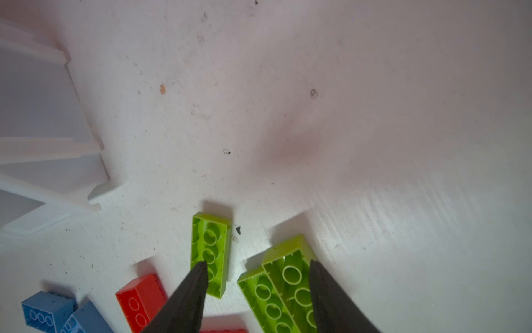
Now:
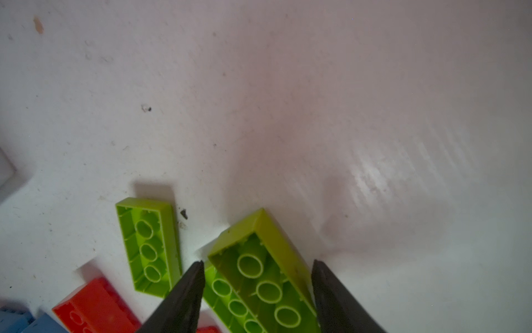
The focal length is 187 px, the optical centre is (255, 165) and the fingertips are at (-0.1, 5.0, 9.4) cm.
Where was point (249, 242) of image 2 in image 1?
[293, 257]
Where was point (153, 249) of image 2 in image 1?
[213, 254]
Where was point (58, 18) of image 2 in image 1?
[178, 87]
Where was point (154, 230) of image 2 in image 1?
[216, 239]
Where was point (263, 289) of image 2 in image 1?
[299, 294]
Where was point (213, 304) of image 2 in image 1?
[253, 306]
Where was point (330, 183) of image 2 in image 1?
[354, 222]
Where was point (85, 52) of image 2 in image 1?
[191, 110]
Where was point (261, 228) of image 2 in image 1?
[302, 248]
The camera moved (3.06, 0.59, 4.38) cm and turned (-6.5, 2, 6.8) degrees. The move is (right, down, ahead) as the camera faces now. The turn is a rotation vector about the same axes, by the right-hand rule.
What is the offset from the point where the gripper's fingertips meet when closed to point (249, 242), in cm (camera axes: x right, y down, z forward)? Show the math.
In image 1: (293, 257)
Lens distortion: small
With the camera's turn undone = (293, 257) rotated by (6.5, -2, -6.8) degrees = (294, 227)
Parallax in x = 294 - 249 = 45 px
Pixels from centre = 294 - 255 = 39 px
Depth = (focal length × move right - pixels from centre × move ahead) / parallax = (187 × 3.06 - 39 × 4.38) / 45 = (572.22 - 170.82) / 45 = 401.4 / 45 = 8.9 cm
Right of the camera ≈ -0.3 cm
Down from the camera ≈ 3.5 cm
From the fingertips = (right, down, depth) - fingertips = (-0.3, 3.5, 8.9) - (-0.1, 5.0, 9.4) = (-0.2, -1.5, -0.5) cm
Is that point where the fingertips would close? maybe
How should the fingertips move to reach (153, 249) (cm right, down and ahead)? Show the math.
In image 1: (213, 254)
Lens distortion: small
With the camera's turn undone = (213, 254) rotated by (6.5, -2, -6.8) degrees = (217, 234)
Parallax in x = 217 - 153 = 64 px
Pixels from centre = 217 - 255 = -38 px
Depth = (focal length × move right - pixels from centre × move ahead) / parallax = (187 × 3.06 - (-38) × 4.38) / 64 = (572.22 - (-166.44)) / 64 = 738.66 / 64 = 11.5 cm
Right of the camera ≈ -6.3 cm
Down from the camera ≈ 4.9 cm
From the fingertips = (right, down, depth) - fingertips = (-6.3, 4.9, 11.5) - (-0.1, 5.0, 9.4) = (-6.2, -0.1, 2.1) cm
Is that point where the fingertips would close? no
